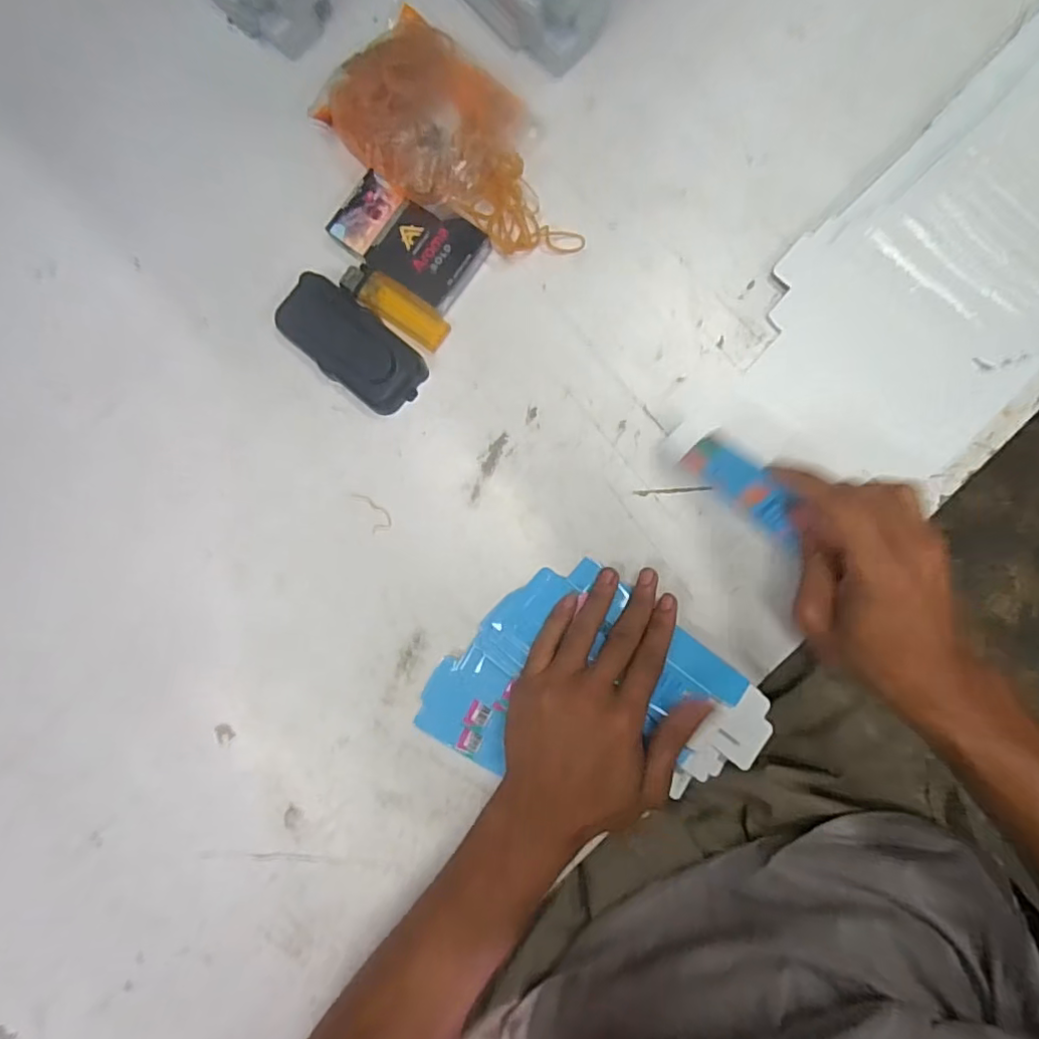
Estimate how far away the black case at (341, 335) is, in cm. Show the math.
Edges: (291, 291), (413, 401)
Real span ≈ 11.2 cm
Span in pixels = √((413 − 291)² + (401 − 291)²) = 164 px
Focal length ≈ 580 px
Depth = focal length × real span / span in pixels = 580 × 11.2 / 164 = 39.6 cm
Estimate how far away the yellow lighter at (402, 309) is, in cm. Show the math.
Edges: (345, 272), (444, 341)
Real span ≈ 8.5 cm
Span in pixels = √((444 − 345)² + (341 − 272)²) = 121 px
Depth = focal length × real span / span in pixels = 580 × 8.5 / 121 = 40.7 cm
